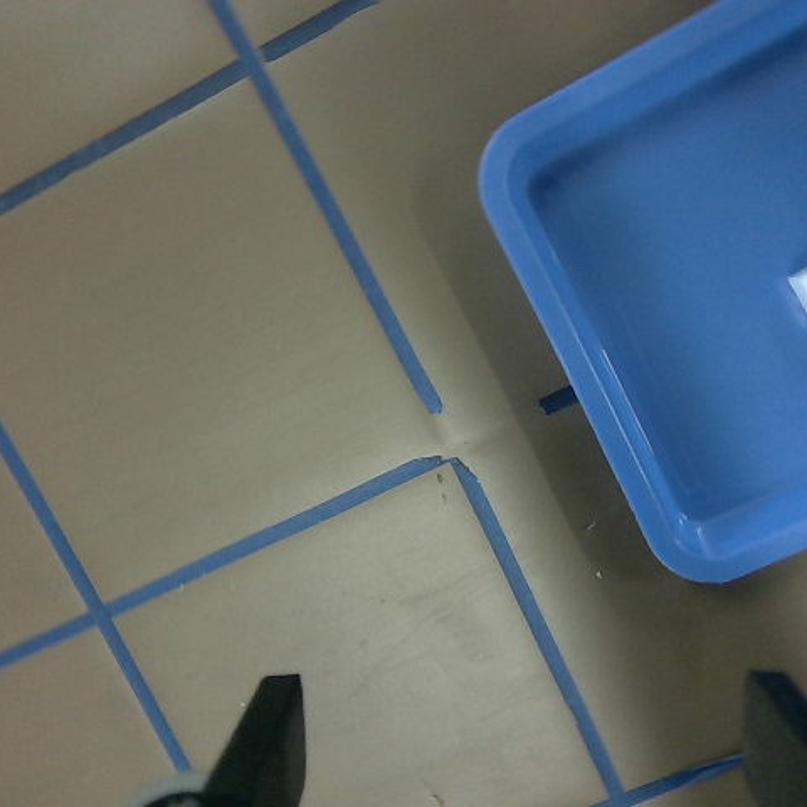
1. Which way is the blue tray at [772, 135], left or right of the gripper jaws?
right
2. I want to know how far the blue tray at [772, 135] is from the camera.
41.5 centimeters
3. Up or down, and how much, to bring the fingers in line with the blue tray at [772, 135] in the wrist camera picture?
up: 17.5 centimeters
